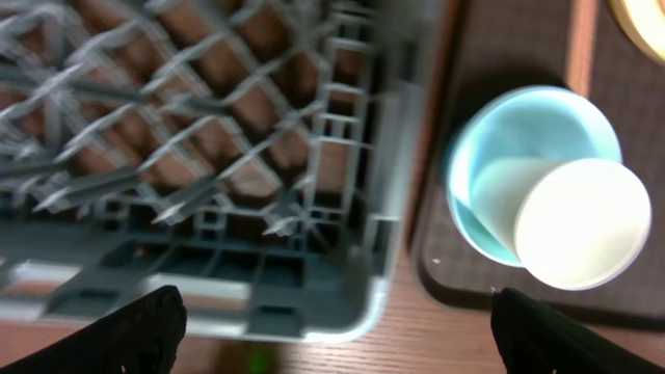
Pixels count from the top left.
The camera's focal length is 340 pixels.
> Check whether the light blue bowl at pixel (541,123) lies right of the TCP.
Yes
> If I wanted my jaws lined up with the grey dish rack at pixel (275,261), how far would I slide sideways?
My estimate is 43 mm to the left.
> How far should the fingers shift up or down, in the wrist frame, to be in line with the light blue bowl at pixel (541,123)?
8 mm up relative to the gripper axis.
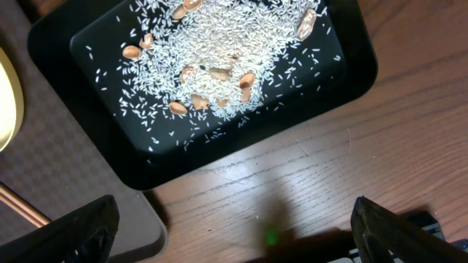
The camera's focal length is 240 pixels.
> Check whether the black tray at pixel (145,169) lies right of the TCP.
No
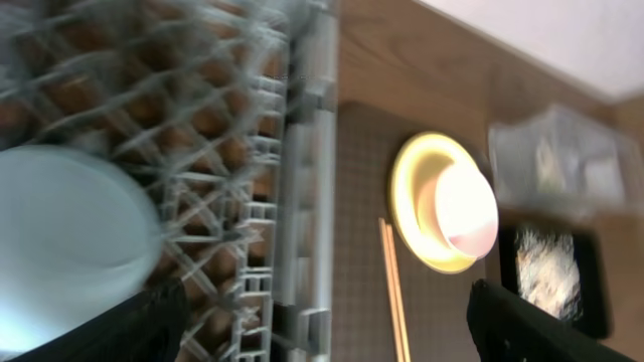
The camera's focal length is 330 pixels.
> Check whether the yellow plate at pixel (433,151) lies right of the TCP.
Yes
